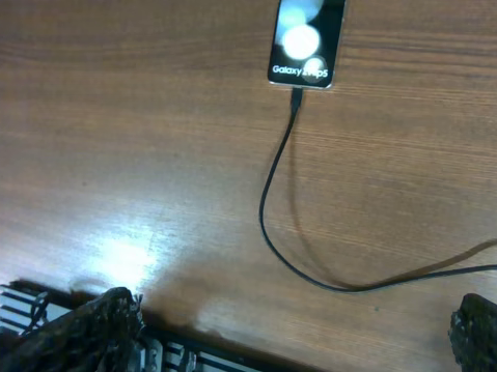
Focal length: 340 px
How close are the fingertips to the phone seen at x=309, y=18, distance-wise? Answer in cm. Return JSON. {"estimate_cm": 31.7}
